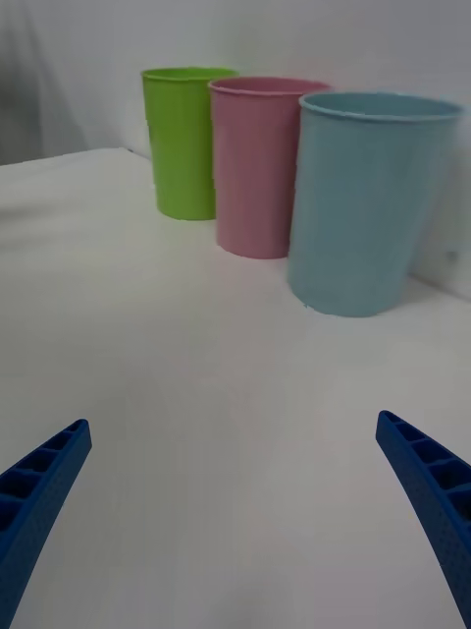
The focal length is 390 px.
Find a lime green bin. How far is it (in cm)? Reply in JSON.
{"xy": [183, 143], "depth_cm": 61.2}
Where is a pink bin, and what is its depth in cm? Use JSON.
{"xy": [260, 167], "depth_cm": 50.0}
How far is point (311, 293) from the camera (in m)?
0.48
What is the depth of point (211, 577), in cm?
24.6
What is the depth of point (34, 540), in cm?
9.9
